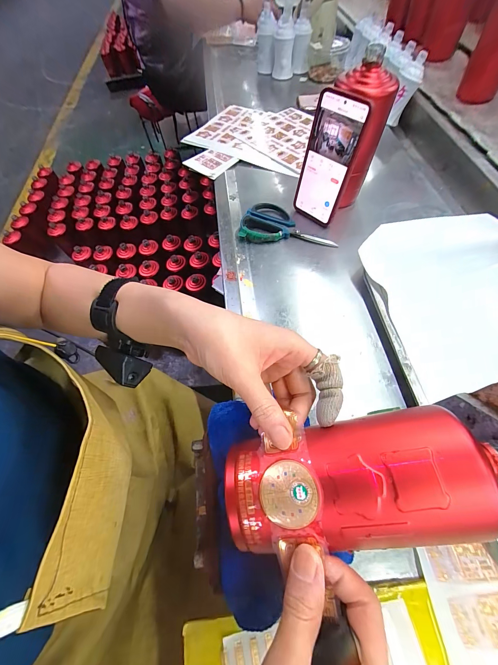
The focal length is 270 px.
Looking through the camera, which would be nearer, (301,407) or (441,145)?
(301,407)

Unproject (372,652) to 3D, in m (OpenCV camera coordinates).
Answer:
(0.065, 0.168, 0.140)

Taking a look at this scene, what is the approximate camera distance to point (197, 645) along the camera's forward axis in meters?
0.218

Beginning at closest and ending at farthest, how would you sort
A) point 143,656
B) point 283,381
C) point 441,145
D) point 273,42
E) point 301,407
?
point 301,407 < point 283,381 < point 143,656 < point 441,145 < point 273,42

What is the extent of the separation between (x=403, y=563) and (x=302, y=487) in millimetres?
175

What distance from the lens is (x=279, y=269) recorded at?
424mm

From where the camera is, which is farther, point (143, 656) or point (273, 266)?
point (273, 266)

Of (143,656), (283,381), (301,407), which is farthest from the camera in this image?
(143,656)

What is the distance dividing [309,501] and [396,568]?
0.166 metres

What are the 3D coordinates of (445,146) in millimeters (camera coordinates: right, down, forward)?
(397, -376, 540)

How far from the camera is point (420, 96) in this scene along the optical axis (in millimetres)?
616

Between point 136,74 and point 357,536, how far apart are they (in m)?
2.932

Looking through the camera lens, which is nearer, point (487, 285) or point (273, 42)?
point (487, 285)

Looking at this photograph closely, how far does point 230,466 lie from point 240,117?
79.1 centimetres

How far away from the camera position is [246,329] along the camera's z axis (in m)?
0.206

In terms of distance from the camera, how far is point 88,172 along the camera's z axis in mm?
1365

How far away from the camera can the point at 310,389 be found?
0.751 ft

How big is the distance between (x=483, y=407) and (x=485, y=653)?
20.0 centimetres

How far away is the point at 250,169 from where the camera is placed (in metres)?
0.569

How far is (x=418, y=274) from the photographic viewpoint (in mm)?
422

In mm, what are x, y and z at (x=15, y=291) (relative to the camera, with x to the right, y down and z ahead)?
(-217, -38, 248)

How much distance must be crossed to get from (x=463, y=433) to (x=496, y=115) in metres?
0.790

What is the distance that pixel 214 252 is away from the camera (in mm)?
1070
